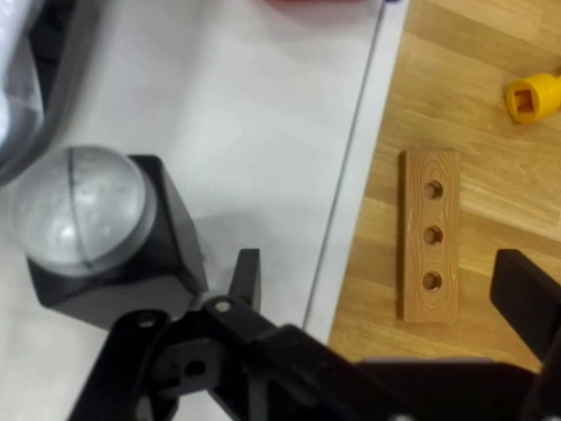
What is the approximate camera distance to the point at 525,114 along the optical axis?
11.49 inches

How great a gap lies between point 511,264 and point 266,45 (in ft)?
0.404

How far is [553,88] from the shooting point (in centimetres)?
27.8

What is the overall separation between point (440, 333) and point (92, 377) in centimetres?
25.7

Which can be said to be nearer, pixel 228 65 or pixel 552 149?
pixel 228 65

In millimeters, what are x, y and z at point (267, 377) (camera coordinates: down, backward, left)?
(36, -92, 3)

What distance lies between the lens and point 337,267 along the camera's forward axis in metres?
0.177

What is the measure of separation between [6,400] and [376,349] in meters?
0.209

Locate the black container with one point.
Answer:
(157, 251)

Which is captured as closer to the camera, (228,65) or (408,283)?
(228,65)

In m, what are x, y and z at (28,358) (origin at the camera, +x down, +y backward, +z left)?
(0.054, -0.160, 0.092)

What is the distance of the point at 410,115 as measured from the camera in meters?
0.294

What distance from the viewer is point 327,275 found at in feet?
0.577

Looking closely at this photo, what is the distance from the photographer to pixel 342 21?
0.178 meters

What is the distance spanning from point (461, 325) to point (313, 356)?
245mm

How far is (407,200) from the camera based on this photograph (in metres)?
0.288

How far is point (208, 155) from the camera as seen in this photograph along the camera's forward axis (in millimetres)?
170

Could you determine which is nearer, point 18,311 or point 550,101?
point 18,311
